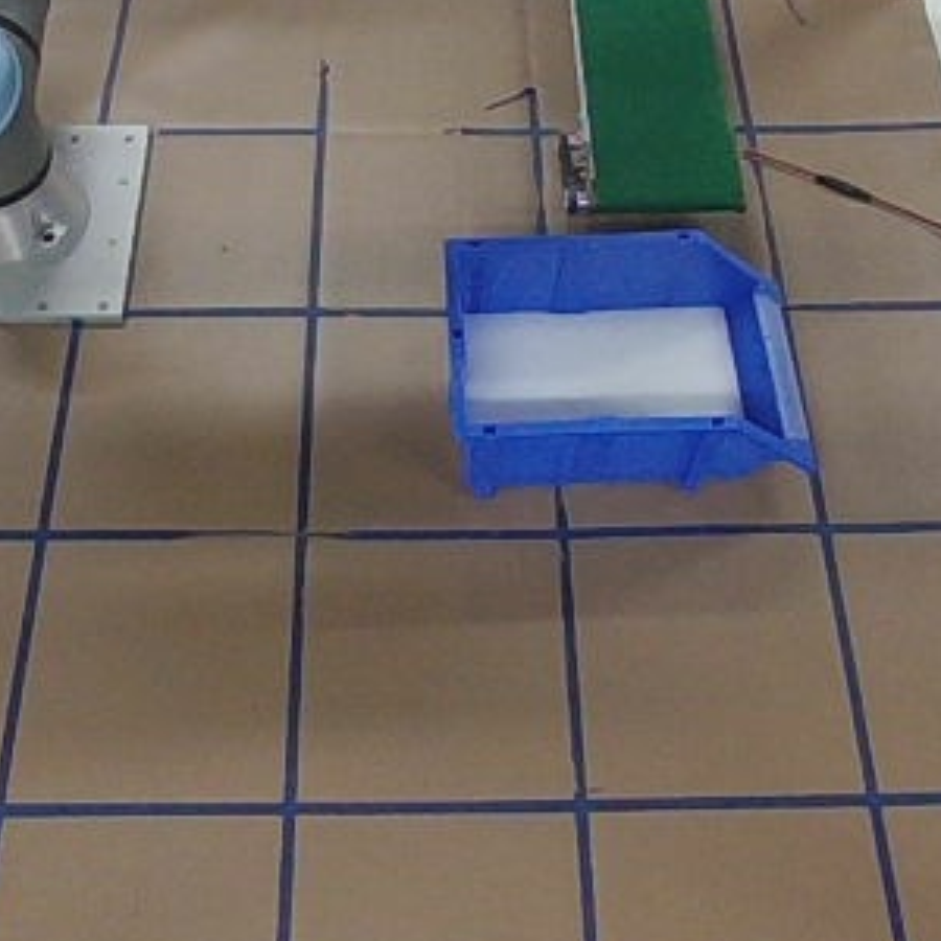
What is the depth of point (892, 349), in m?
1.152
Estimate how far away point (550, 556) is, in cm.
105.1
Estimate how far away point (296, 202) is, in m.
1.252
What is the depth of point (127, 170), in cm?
125.9
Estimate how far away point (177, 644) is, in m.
1.012
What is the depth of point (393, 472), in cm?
109.2
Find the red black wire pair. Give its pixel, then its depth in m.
(835, 186), 1.256 m
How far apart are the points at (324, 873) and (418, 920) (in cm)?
8.2
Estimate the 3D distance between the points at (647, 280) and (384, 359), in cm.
26.8
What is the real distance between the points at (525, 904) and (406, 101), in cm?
83.7
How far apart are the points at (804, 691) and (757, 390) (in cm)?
27.0
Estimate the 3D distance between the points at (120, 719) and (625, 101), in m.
0.787
